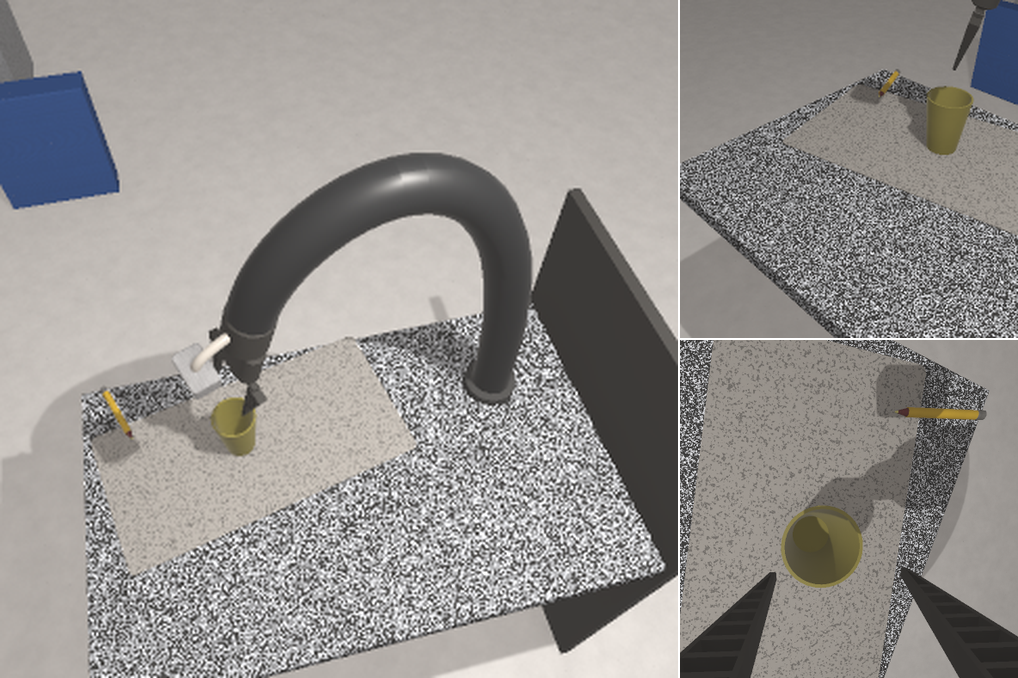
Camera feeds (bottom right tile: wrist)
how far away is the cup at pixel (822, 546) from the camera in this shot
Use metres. That's 0.30m.
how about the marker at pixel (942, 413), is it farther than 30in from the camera No
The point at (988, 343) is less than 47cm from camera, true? No
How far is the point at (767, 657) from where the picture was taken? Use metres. About 0.29m.
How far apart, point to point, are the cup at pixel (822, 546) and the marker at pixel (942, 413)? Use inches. 9in or so.
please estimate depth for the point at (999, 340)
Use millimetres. It's roughly 1128mm from the lens.
